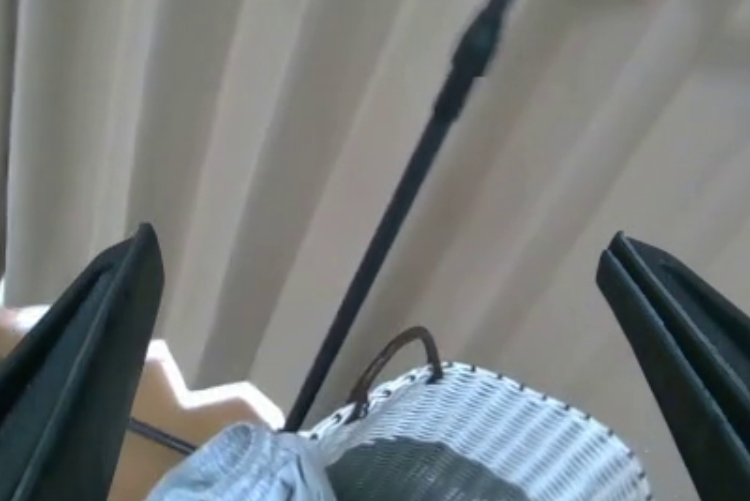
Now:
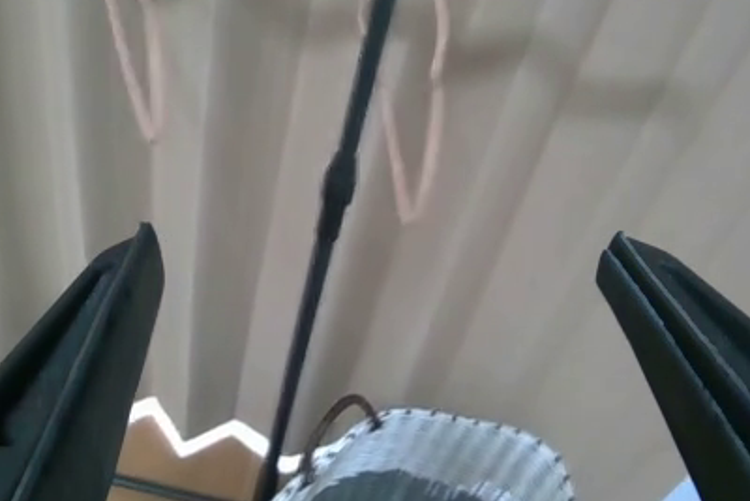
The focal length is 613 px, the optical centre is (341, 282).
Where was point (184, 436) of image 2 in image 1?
[192, 386]
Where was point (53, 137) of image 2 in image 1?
[131, 3]
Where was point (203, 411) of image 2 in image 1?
[216, 364]
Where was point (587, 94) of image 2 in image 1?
[726, 49]
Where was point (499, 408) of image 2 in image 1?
hidden
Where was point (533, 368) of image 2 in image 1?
[587, 373]
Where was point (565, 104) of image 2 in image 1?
[699, 56]
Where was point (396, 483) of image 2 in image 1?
[433, 459]
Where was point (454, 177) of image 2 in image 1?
[559, 123]
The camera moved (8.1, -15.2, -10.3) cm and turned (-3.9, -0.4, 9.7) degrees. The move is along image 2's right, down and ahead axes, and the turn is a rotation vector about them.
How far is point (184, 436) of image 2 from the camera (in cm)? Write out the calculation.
In image 1: (192, 386)
Lens distortion: small
Corrected for the turn = (192, 386) rotated by (3.9, 0.4, -9.7) degrees = (214, 366)
Shift in y = 366 − 436 = -70 px
Pixels from centre = 366 − 282 = 84 px
Depth = (focal length × move down − pixels from centre × move ahead) ÷ shift = (613 × (-15.2) − 84 × (-10.3)) ÷ (-70) = (-9317.6 − (-865.2)) ÷ (-70) = -8452.4 ÷ (-70) = 120.7 cm
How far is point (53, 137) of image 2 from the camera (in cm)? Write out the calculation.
In image 1: (131, 3)
Lens distortion: small
Corrected for the turn = (131, 3) rotated by (3.9, 0.4, -9.7) degrees = (80, -7)
Shift in y = -7 − 137 = -144 px
Pixels from centre = -7 − 282 = -289 px
Depth = (focal length × move down − pixels from centre × move ahead) ÷ shift = (613 × (-15.2) − (-289) × (-10.3)) ÷ (-144) = (-9317.6 − 2976.7) ÷ (-144) = -12294.3 ÷ (-144) = 85.4 cm
